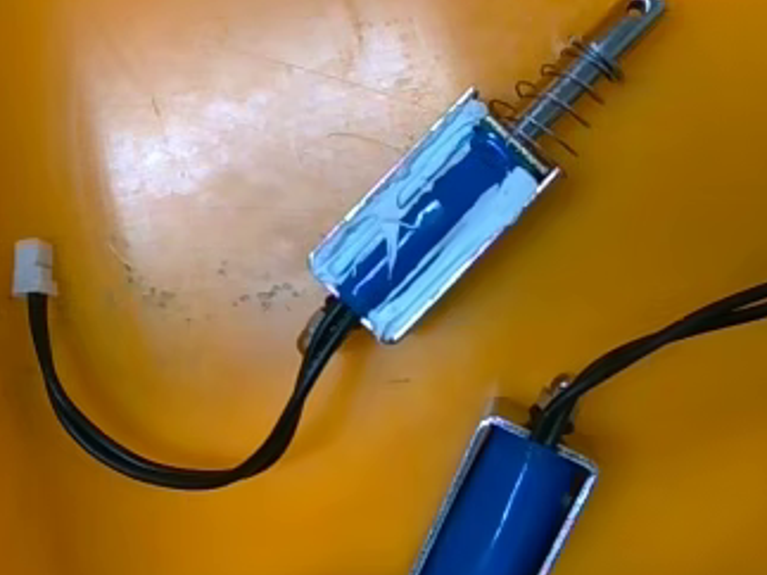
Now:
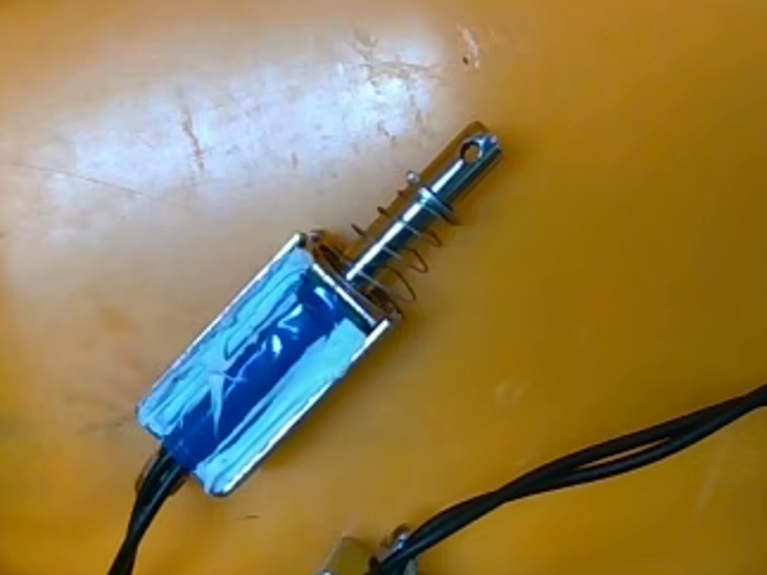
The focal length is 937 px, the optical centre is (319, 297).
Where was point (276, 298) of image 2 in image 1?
[450, 148]
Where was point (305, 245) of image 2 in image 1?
[478, 97]
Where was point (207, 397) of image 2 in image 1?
[382, 245]
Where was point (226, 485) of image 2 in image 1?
[396, 333]
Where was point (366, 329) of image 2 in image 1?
[538, 177]
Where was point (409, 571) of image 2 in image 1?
[572, 414]
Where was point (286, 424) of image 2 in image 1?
[458, 270]
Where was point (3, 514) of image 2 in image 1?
[153, 386]
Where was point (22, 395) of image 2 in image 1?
[175, 268]
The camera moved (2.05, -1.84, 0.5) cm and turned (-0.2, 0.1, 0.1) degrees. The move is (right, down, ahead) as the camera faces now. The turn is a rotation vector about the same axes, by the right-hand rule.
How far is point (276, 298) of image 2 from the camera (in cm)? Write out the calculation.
Same point in image 1: (450, 148)
Lens distortion: small
Without the rotation = (450, 148) rotated by (0.2, -0.1, -0.1) degrees = (448, 144)
Parallax in x = 448 - 276 = 172 px
Pixels from centre = 448 - 319 = 129 px
Depth = (focal length * move right - pixels from centre * move ahead) / parallax = (937 * 2.05 - 129 * 0.5) / 172 = (1920.85 - 64.5) / 172 = 1856.35 / 172 = 10.8 cm
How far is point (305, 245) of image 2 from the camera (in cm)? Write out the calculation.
Same point in image 1: (478, 97)
Lens distortion: small
Without the rotation = (478, 97) rotated by (0.2, -0.1, -0.1) degrees = (476, 93)
Parallax in x = 476 - 305 = 171 px
Pixels from centre = 476 - 319 = 157 px
Depth = (focal length * move right - pixels from centre * move ahead) / parallax = (937 * 2.05 - 157 * 0.5) / 171 = (1920.85 - 78.5) / 171 = 1842.35 / 171 = 10.8 cm
